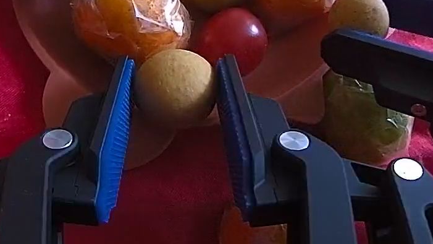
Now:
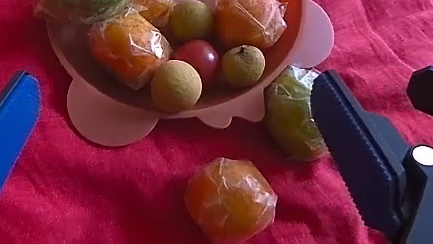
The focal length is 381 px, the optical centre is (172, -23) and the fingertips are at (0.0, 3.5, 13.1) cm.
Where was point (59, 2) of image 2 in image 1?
out of view
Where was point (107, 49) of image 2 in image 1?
[100, 26]
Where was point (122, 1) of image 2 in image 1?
out of view
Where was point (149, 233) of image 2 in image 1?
out of view
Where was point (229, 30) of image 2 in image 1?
out of view
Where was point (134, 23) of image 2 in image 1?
out of view
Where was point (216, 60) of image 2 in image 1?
[262, 35]
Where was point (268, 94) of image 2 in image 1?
[329, 84]
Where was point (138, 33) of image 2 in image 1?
out of view
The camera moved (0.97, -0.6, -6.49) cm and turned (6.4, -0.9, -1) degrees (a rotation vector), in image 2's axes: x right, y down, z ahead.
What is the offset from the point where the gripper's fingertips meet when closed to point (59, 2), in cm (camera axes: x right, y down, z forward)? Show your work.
Match in image 1: out of view, so can't triangulate
Estimated depth ~ 17.9 cm
Right of the camera ~ -5.5 cm
Down from the camera ~ 1.2 cm
From the fingertips = (right, down, depth) - fingertips = (-5.5, 1.2, 17.9) - (0.0, 3.5, 13.1) = (-5.5, -2.3, 4.8) cm
Is that point where the fingertips would close? no
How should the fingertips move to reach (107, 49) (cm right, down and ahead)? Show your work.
Match in image 1: (100, 26)
Lens distortion: small
With the camera's turn undone = (100, 26) rotated by (-6.4, 0.9, 1) degrees = (104, 69)
Disparity in y = 69 - 49 = 20 px
Pixels from centre = 69 - (-23) = 92 px
Depth = (focal length * move down - pixels from centre * move ahead) / disparity = (381 * (-0.6) - 92 * (-6.49)) / 20 = (-228.6 - (-597.08)) / 20 = 368.48 / 20 = 18.4 cm
Right of the camera = (x - centre x) * depth / focal length = (107 - 172) * 18.4 / 381 = -3.1 cm
Down from the camera = (y - centre y) * depth / focal length = (49 - (-23)) * 18.4 / 381 = 3.5 cm
From the fingertips = (right, down, depth) - fingertips = (-3.1, 3.5, 18.4) - (0.0, 3.5, 13.1) = (-3.1, 0.0, 5.3) cm
Is that point where the fingertips would close? no
